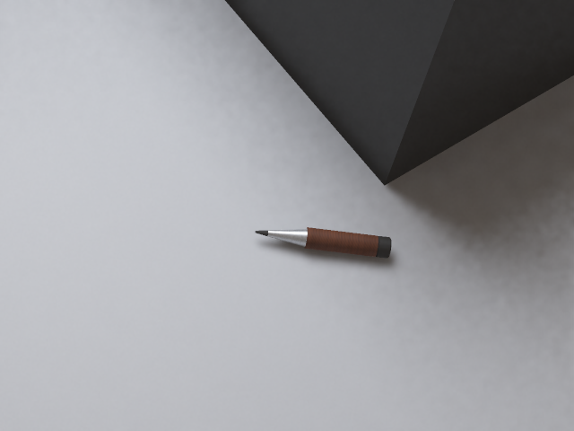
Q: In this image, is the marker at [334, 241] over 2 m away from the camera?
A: No
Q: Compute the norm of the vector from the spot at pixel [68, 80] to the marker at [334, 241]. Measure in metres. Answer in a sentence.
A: The vector from the spot at pixel [68, 80] to the marker at [334, 241] has a length of 0.257 m.
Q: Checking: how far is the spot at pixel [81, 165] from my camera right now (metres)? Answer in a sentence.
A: Judging by eye, the spot at pixel [81, 165] is 0.888 m from the camera.
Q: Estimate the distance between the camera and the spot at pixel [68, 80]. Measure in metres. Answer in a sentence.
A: The distance between the lens and the spot at pixel [68, 80] is 0.928 m.
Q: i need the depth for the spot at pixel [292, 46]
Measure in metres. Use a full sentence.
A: The distance between the camera and the spot at pixel [292, 46] comes out to 0.932 m.
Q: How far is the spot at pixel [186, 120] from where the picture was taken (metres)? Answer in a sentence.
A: The spot at pixel [186, 120] lies at roughly 0.923 m from the camera.
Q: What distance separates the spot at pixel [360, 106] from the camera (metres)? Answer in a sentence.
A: The estimated depth of the spot at pixel [360, 106] from the camera is 0.889 m.
